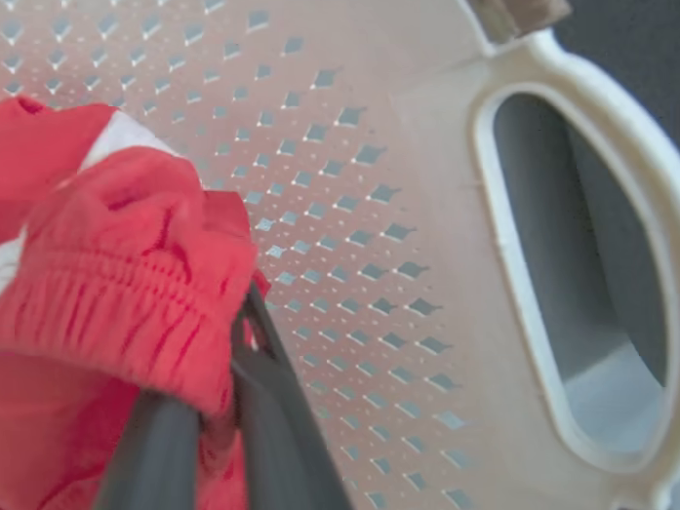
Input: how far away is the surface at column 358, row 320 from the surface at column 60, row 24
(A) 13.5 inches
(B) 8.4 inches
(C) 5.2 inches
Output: (C) 5.2 inches
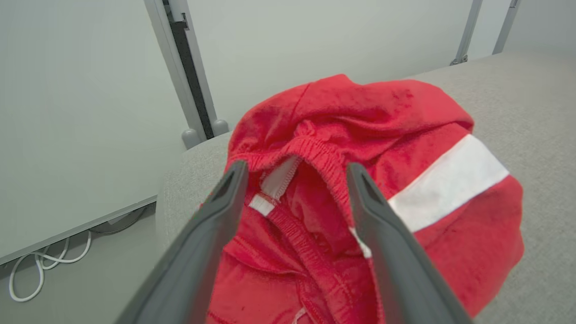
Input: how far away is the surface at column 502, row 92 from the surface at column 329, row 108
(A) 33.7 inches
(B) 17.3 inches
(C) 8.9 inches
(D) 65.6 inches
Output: (B) 17.3 inches
